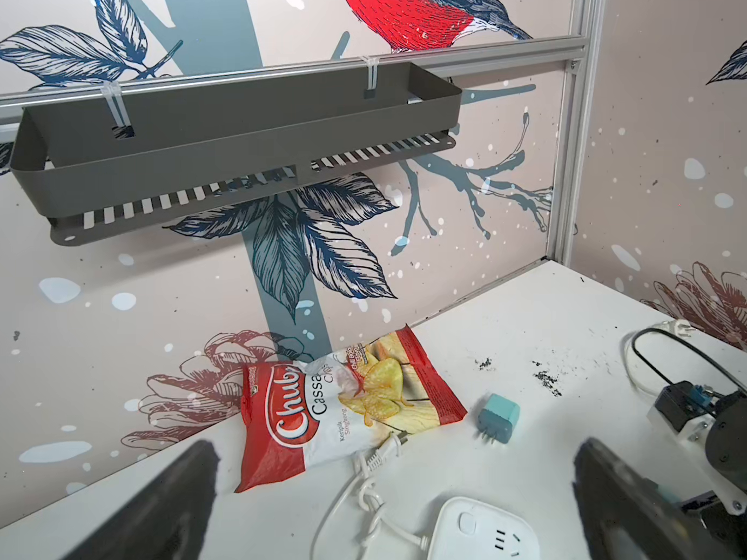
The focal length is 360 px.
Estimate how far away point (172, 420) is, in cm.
52.2
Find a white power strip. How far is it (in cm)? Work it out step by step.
Location: (483, 542)
Edges: (432, 538), (536, 538)
Size in pixels = 536 - 432 = 104 px
Physical size ≈ 9.9 cm
Distance from the camera = focal length × physical size / size in pixels = 360 × 9.9 / 104 = 34.3 cm
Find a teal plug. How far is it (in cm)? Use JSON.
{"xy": [498, 420], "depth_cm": 46.3}
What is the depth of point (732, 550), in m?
0.278
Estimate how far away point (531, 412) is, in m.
0.499
